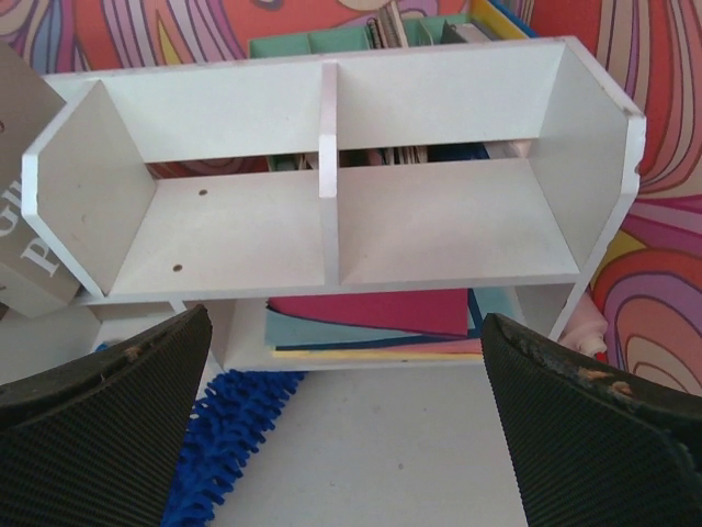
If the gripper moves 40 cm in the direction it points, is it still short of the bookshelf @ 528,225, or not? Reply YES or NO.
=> NO.
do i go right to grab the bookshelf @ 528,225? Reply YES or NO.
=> YES.
